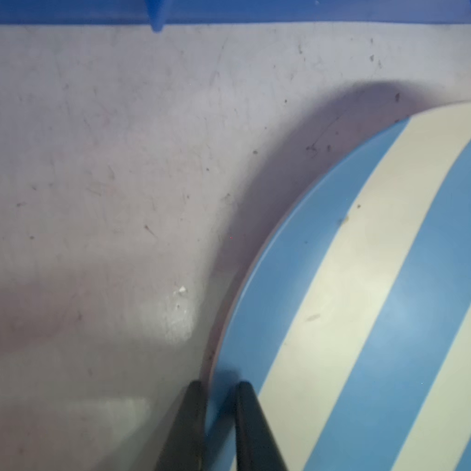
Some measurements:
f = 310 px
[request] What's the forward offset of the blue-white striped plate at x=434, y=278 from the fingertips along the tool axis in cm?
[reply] Roughly 3.4 cm.
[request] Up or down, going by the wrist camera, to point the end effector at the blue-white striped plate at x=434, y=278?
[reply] Up.
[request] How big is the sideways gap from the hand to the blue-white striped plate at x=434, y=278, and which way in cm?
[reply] 8.3 cm to the right.
